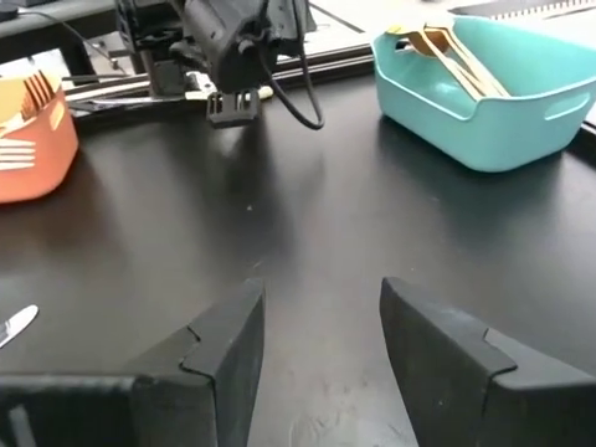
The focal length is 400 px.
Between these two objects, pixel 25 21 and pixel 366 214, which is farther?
pixel 25 21

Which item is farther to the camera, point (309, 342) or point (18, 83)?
point (18, 83)

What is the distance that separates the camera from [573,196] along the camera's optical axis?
341 mm

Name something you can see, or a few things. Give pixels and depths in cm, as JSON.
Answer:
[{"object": "teal bin", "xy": [481, 118], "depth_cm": 33.0}]

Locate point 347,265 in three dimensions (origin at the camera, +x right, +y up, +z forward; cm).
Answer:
(3.6, -3.1, 30.2)

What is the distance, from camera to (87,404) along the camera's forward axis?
34 millimetres

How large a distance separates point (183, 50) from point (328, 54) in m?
0.211

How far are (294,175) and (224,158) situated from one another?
8.7 cm

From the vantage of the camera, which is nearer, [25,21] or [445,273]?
[445,273]

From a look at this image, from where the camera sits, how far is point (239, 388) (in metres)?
0.080

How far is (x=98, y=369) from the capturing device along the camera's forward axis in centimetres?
24.8

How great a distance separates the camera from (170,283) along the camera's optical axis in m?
0.299

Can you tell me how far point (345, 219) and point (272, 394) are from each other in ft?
0.527

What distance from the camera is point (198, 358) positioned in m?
0.062

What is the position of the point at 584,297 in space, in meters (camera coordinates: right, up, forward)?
(0.186, -0.048, 0.265)

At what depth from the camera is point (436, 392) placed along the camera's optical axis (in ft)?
0.257

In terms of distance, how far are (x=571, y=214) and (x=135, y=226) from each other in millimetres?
365

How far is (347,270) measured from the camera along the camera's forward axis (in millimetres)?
298
